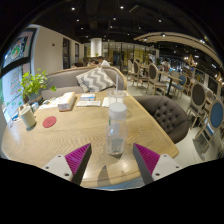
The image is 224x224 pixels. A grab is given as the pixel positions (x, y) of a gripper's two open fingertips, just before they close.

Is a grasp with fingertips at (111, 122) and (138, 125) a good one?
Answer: No

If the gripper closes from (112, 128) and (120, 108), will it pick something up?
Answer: Yes

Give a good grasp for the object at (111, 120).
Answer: [[103, 117], [130, 119]]

